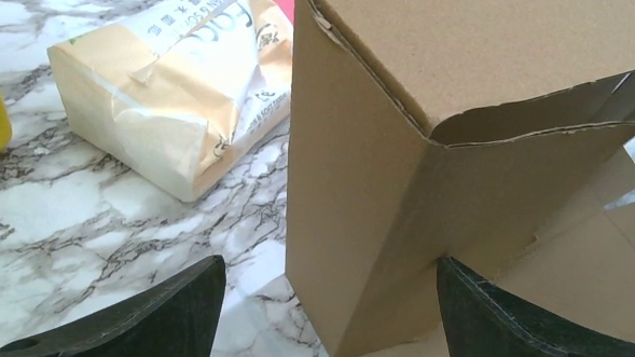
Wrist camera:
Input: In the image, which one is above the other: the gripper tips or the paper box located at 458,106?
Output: the paper box located at 458,106
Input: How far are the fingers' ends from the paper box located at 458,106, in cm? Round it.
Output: 8
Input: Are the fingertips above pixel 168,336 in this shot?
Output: yes
